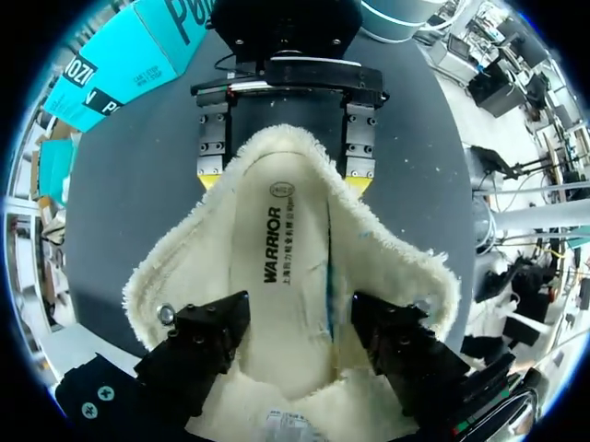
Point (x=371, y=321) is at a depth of 7cm.
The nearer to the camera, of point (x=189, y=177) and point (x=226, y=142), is point (x=226, y=142).
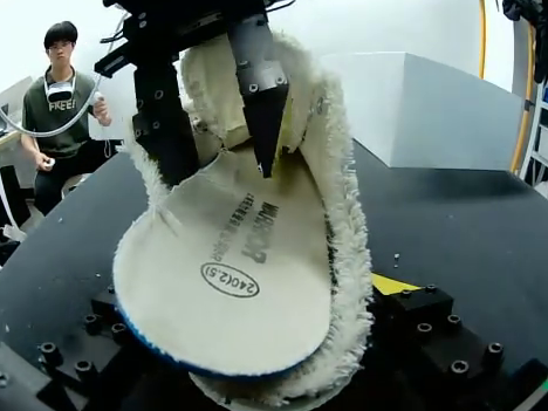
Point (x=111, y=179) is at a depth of 24cm.
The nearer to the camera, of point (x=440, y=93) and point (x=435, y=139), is point (x=440, y=93).
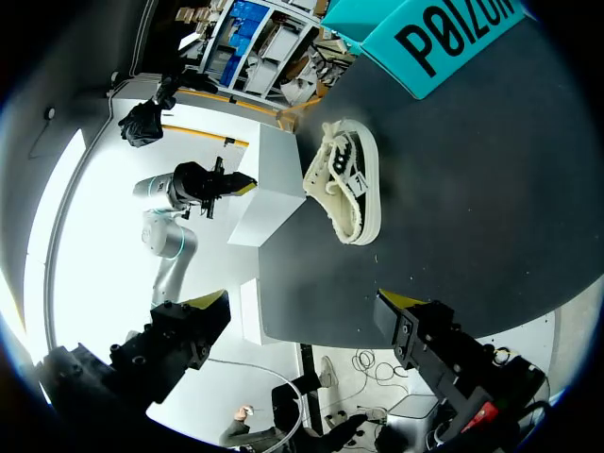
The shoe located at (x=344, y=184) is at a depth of 30cm.
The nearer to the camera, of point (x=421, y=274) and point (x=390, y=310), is point (x=390, y=310).
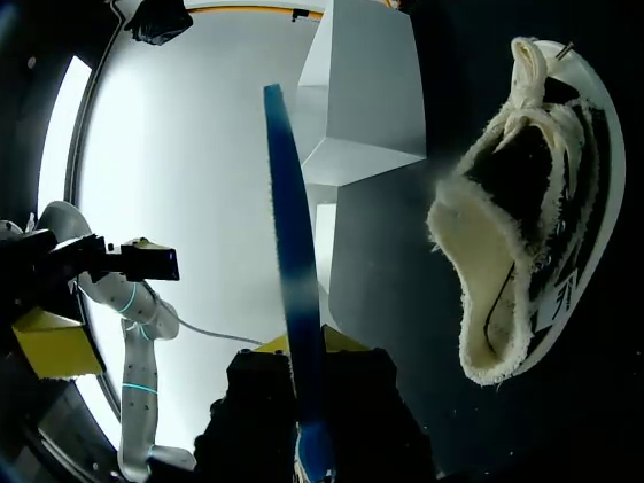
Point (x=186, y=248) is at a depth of 137cm.
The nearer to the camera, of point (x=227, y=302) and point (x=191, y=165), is point (x=191, y=165).
